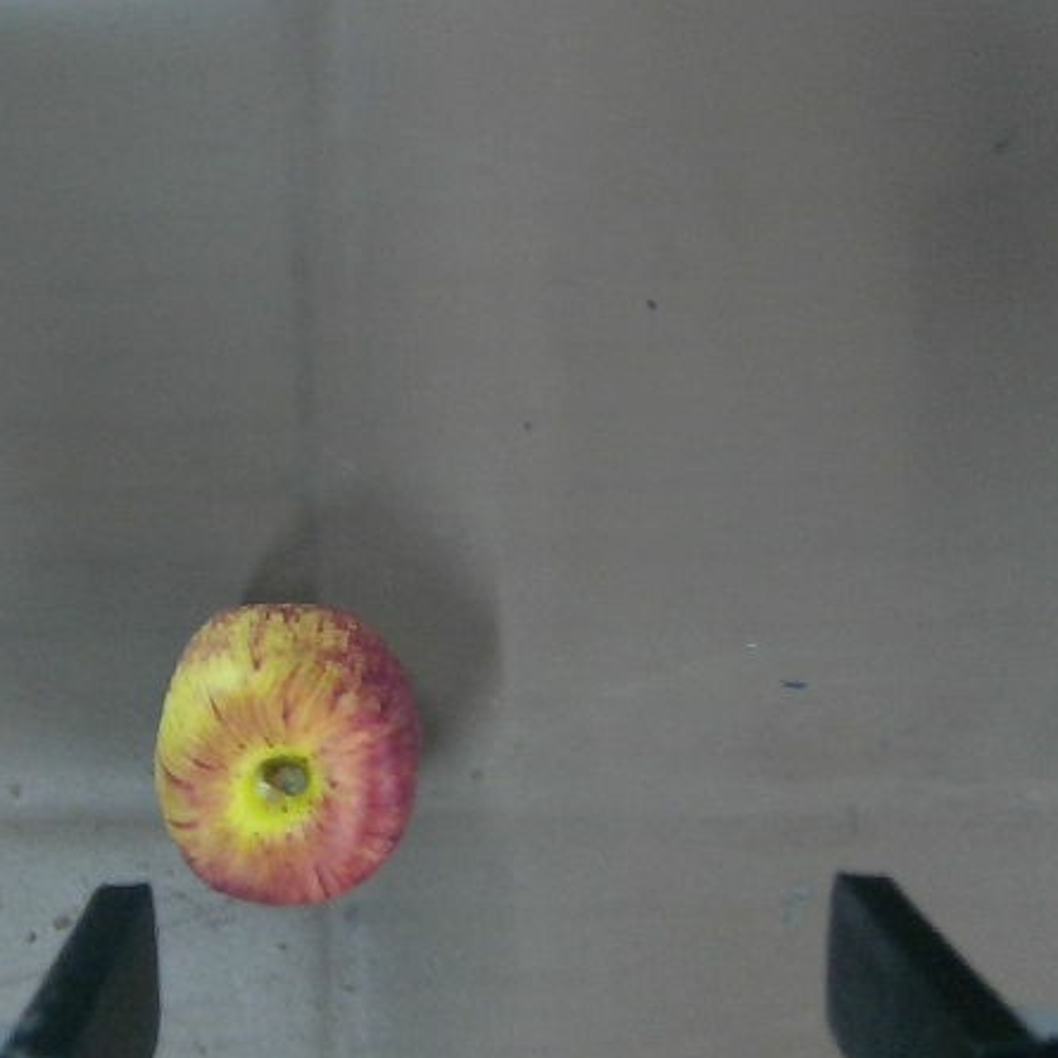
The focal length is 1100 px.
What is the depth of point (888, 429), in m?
0.306
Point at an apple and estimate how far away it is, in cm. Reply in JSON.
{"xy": [291, 723], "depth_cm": 25.2}
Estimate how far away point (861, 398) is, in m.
0.306
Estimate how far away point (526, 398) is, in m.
0.310
